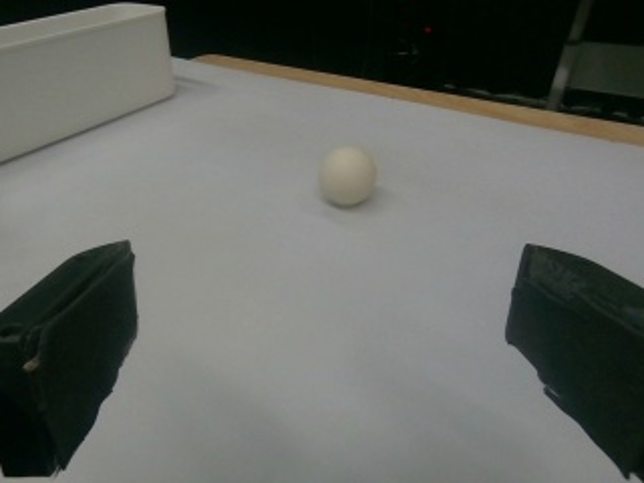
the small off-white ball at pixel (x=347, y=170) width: 4 centimeters.
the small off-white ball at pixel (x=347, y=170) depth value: 29 centimeters.
